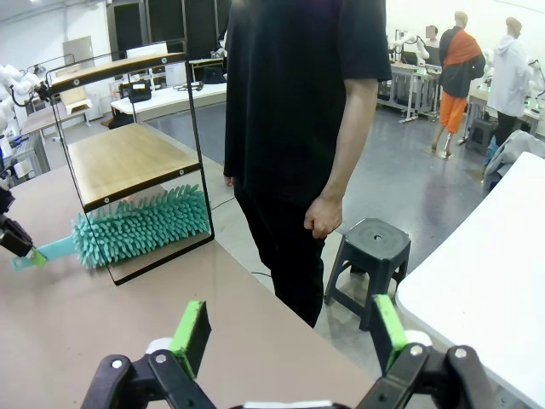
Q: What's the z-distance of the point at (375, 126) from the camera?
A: 395.8 cm
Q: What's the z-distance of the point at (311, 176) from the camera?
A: 70.3 cm
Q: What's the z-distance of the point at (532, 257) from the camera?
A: 48.0 cm
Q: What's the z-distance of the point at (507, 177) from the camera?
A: 78.0 cm
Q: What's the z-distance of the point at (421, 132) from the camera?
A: 379.5 cm
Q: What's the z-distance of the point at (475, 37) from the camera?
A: 341.5 cm
